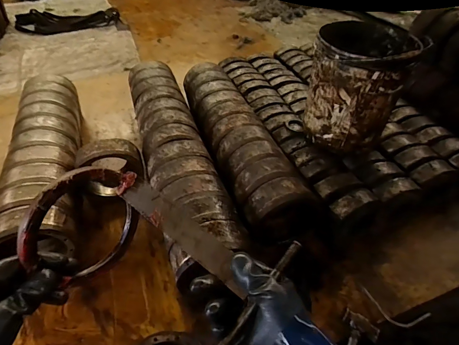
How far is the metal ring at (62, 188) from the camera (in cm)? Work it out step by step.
Endpoints: (19, 226), (136, 226)
True size ≈ 15.0 cm
Size in pixels = 136 - 19 = 117 px
Focal length ≈ 310 px
Distance from the camera = focal length · true size / size in pixels = 310 · 15.0 / 117 = 39.7 cm
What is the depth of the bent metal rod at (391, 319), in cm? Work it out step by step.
Endpoints: (360, 286), (431, 314)
True size ≈ 22.6 cm
Size in pixels = √((431 - 360)² + (314 - 286)²) = 76 px
Distance from the camera = focal length · true size / size in pixels = 310 · 22.6 / 76 = 92.2 cm
